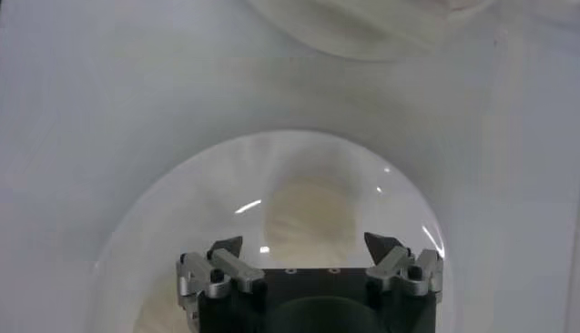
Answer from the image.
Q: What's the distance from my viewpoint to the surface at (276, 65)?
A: about 26.7 cm
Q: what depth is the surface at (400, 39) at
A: about 29.7 cm
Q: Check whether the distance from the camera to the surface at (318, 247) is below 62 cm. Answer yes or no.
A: yes
